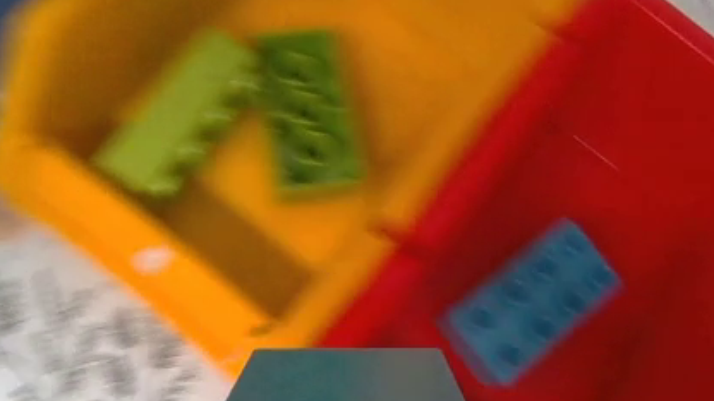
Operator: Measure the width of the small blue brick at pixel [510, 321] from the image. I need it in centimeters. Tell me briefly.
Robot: Around 3.3 cm across.
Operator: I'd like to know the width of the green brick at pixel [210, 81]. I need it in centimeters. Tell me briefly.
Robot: 2.7 cm or so.
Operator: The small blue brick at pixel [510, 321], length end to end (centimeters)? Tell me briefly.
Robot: I'd say 6.5 cm.
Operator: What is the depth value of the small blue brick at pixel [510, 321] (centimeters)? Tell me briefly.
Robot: Depth: 24.2 cm.
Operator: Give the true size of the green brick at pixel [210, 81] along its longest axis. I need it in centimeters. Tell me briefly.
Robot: Estimated 6.7 cm.
